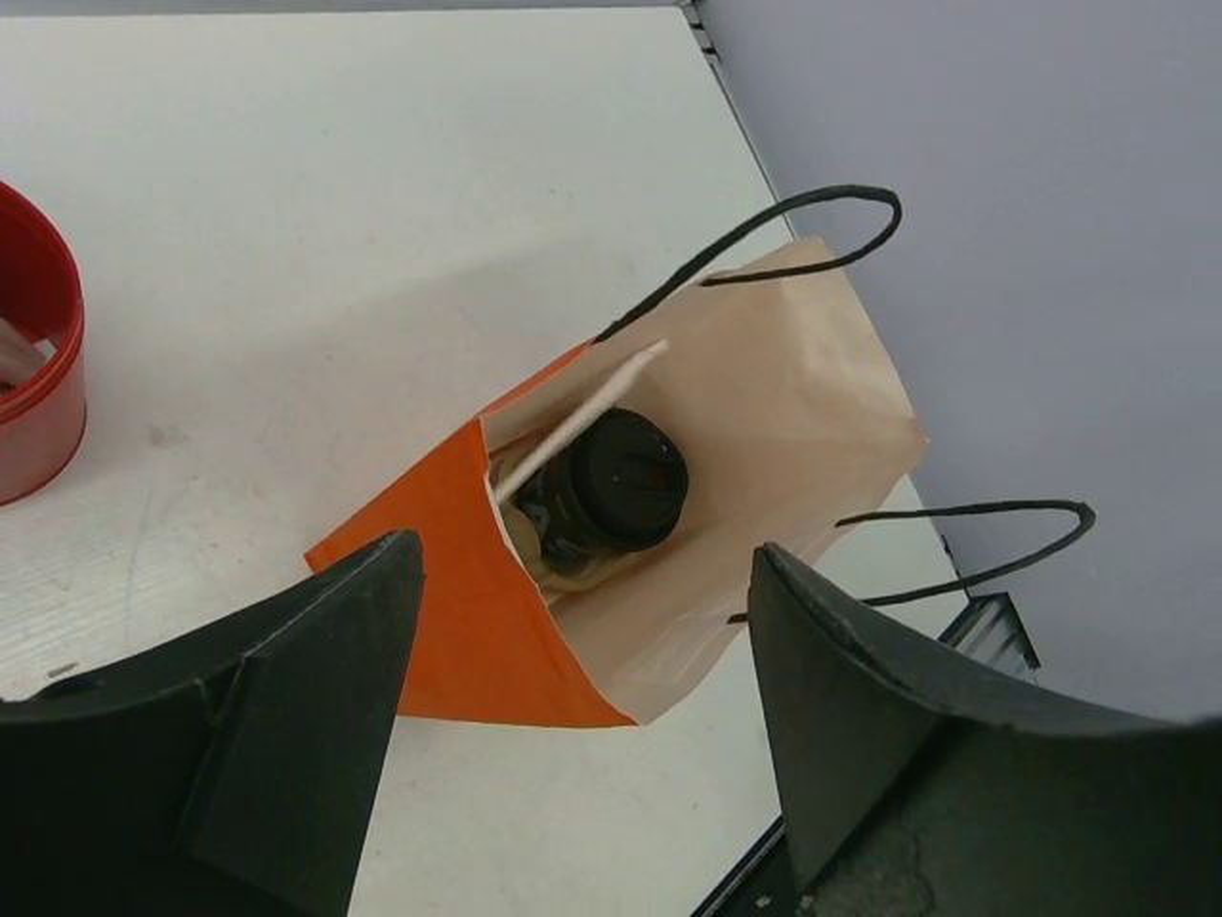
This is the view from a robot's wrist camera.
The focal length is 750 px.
After the wrist spins the camera 360 degrees about its viewing axis, where does the red cup appear, right or left? left
Which side of the image is free of the red cup, right or left? right
Reading the photo row by row from the bottom, which of the red cup or the round black lid would you reach first? the round black lid
